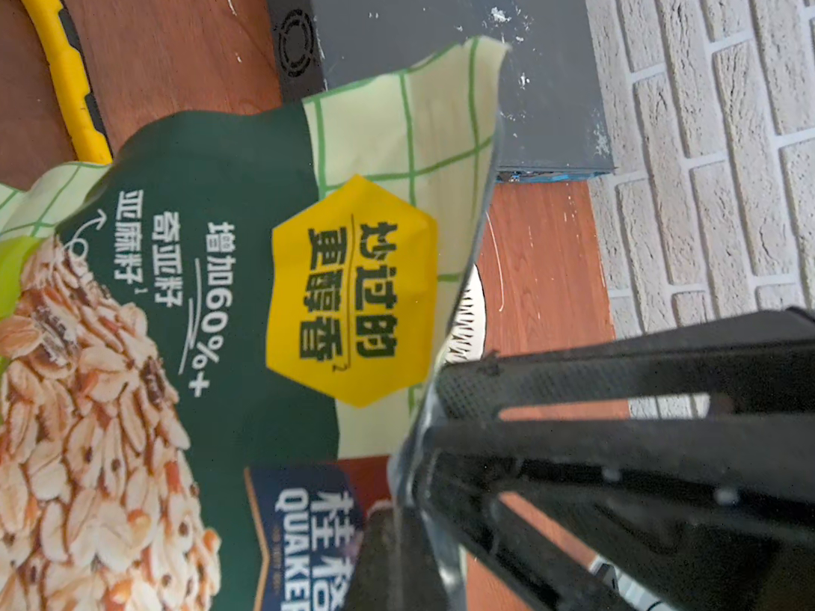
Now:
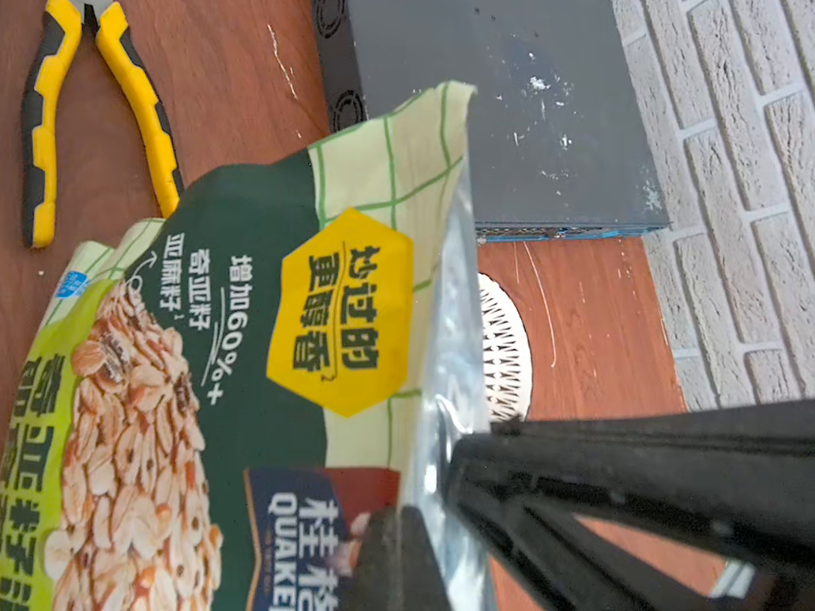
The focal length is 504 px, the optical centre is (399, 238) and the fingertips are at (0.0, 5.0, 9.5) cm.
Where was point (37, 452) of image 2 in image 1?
out of view
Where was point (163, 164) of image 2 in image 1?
[73, 87]
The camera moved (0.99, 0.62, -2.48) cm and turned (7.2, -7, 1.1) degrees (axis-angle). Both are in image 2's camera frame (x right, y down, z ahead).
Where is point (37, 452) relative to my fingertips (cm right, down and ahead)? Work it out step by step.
Same point in image 1: out of view, so can't triangulate
Depth by eye ≈ 17.4 cm
Right of the camera ≈ -12.5 cm
Down from the camera ≈ 6.9 cm
From the fingertips = (right, down, depth) - fingertips = (-12.5, 6.9, 17.4) - (0.0, 5.0, 9.5) = (-12.5, 1.9, 7.9) cm
Between the fingers? no
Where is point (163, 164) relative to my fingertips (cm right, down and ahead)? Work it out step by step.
Same point in image 1: (73, 87)
Lens distortion: small
Without the rotation = (73, 87) rotated by (-7.2, 7, -1.1) degrees = (160, 167)
Shift in x = 160 - 163 = -3 px, too small to triangulate
Depth by eye ≈ 27.5 cm
Right of the camera ≈ -12.9 cm
Down from the camera ≈ -3.8 cm
From the fingertips = (right, down, depth) - fingertips = (-12.9, -3.8, 27.5) - (0.0, 5.0, 9.5) = (-12.9, -8.8, 18.0) cm
Between the fingers? no
